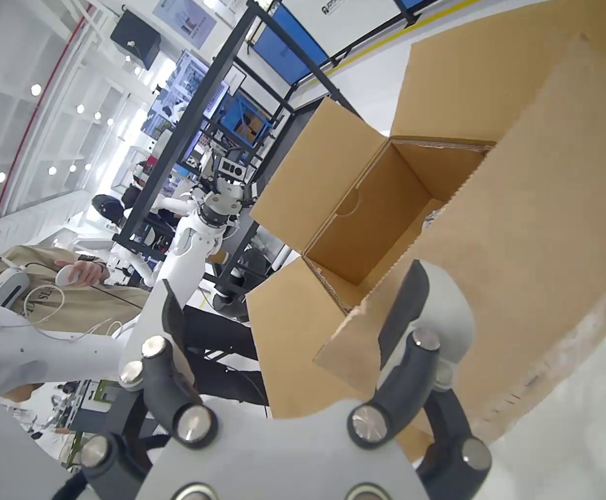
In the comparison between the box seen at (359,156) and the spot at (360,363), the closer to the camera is the spot at (360,363).
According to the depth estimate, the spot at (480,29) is 213 millimetres from the camera.
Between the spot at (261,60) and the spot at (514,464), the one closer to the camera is the spot at (514,464).
